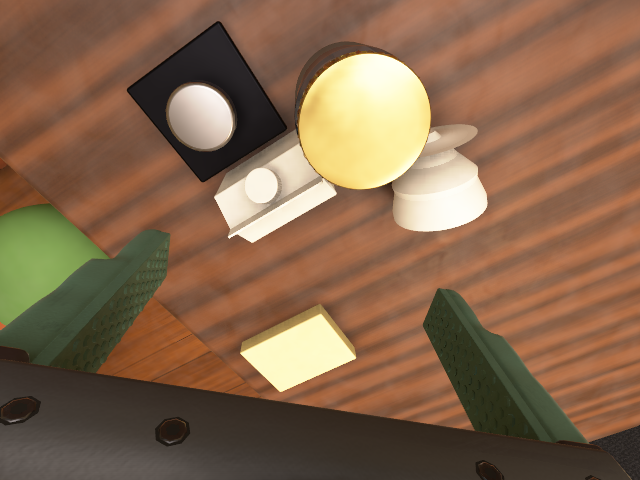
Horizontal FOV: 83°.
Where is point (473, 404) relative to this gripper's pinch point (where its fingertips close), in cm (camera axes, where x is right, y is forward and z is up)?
(5.5, -3.6, -3.4)

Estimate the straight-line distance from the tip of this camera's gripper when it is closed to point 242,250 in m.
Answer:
0.303

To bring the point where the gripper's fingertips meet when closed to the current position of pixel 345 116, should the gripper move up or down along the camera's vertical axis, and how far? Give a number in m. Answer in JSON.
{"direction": "up", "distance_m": 0.100}

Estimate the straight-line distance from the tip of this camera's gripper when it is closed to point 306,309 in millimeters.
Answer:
351

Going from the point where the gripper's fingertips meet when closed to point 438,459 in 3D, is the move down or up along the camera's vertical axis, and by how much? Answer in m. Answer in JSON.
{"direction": "down", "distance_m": 0.018}

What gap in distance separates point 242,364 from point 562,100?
20.36 inches

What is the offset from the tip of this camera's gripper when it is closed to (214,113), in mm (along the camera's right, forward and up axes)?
(-86, 166, 128)

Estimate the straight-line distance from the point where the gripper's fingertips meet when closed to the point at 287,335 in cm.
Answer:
35.4

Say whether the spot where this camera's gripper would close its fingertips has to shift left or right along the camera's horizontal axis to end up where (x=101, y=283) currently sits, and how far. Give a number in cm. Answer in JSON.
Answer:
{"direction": "left", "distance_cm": 5.4}

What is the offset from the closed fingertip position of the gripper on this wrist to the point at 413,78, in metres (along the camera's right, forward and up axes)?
(0.066, 0.081, 0.121)

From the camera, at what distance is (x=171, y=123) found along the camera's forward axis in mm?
319

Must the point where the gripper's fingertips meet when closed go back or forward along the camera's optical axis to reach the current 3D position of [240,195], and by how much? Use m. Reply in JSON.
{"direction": "forward", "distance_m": 0.181}

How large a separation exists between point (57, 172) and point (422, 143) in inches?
14.56

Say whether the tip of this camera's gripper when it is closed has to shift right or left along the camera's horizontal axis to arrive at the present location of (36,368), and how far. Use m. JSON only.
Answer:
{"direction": "left", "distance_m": 0.038}

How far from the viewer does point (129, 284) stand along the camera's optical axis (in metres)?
0.108

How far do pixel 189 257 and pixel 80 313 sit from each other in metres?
0.368

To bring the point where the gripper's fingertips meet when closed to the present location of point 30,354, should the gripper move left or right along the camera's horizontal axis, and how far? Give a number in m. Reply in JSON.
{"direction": "left", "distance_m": 0.052}

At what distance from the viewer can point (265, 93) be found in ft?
1.143

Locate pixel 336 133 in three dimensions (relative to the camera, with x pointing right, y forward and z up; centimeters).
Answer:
(1.1, 24.8, 7.2)

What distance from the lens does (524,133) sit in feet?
1.271
